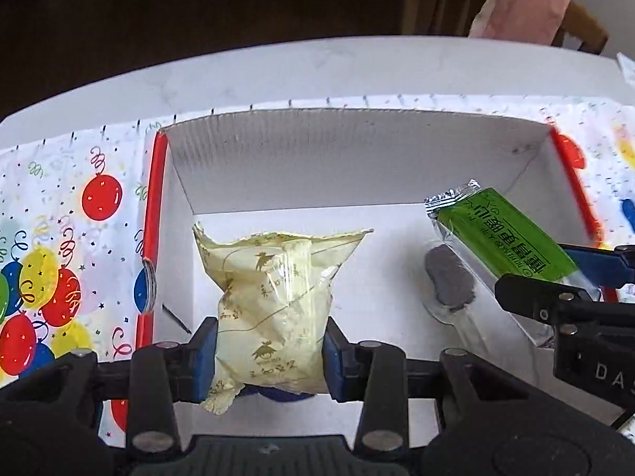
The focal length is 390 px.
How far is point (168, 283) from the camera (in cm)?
22.2
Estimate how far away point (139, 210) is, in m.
0.327
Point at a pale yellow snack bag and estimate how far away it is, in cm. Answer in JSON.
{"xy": [273, 280], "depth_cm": 13.1}
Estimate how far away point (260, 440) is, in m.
0.061
